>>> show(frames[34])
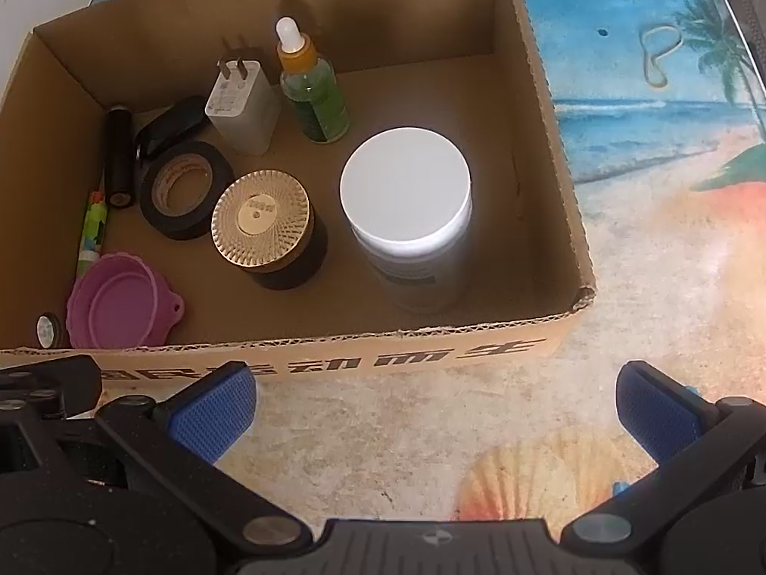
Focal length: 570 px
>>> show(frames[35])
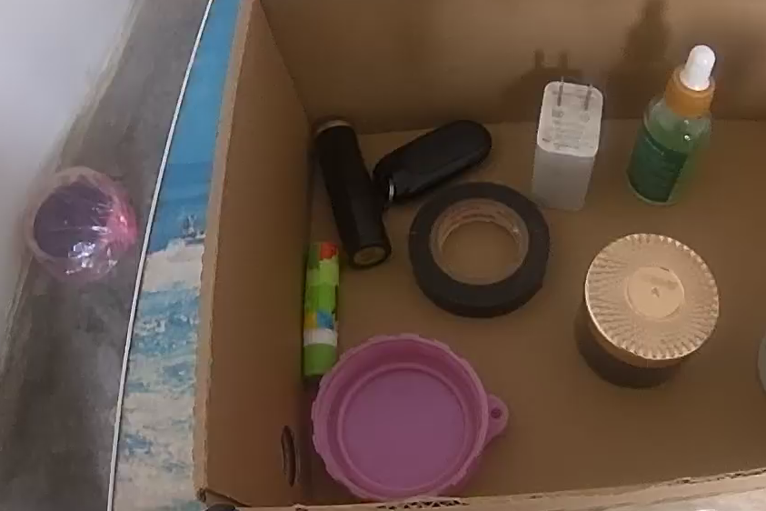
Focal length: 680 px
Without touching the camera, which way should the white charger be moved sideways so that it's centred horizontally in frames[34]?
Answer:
right
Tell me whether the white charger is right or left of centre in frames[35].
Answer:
right
